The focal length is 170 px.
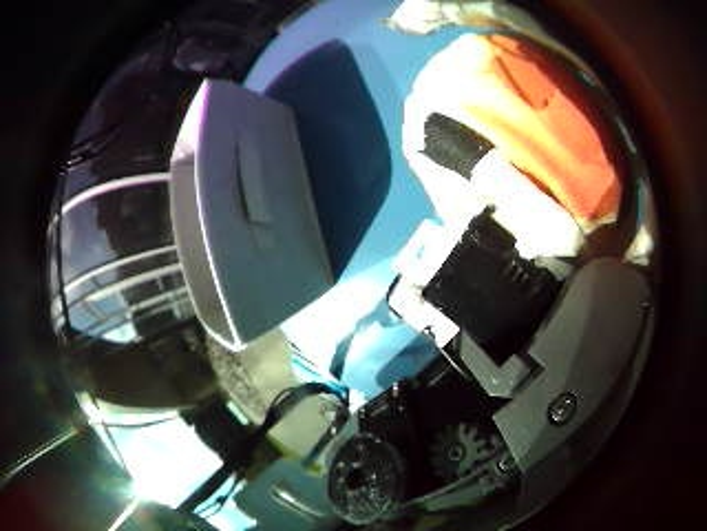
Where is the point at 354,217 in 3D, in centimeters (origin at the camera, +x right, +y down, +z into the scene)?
(0.4, -5.7, 21.6)

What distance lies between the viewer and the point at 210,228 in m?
0.112

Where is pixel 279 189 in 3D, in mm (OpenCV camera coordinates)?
(-86, -87, 182)

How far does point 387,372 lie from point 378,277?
180 millimetres

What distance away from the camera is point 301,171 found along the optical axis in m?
0.219

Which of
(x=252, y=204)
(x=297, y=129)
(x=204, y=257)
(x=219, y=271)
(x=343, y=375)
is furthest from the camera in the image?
(x=343, y=375)

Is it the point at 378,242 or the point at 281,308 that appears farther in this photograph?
the point at 378,242

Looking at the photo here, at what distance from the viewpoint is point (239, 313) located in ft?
0.421

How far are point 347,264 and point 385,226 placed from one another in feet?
0.252

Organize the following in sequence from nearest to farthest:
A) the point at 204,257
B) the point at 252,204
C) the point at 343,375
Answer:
the point at 252,204 → the point at 204,257 → the point at 343,375

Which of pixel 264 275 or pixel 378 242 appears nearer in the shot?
pixel 264 275

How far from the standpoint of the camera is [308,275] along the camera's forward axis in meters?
0.210

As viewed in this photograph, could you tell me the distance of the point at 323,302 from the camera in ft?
0.932

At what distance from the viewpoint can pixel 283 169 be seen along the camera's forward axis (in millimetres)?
190

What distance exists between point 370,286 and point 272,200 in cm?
16.5

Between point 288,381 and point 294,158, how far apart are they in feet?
9.688

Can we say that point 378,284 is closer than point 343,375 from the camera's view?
Yes

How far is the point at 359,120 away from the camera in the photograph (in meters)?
0.175

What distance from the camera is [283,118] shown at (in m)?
0.191

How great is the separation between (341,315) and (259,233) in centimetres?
18.2

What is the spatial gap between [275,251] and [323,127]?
0.189 meters

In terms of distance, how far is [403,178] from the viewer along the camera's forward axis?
0.173 m

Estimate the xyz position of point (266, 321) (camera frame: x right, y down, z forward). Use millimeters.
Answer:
(-86, 60, 152)
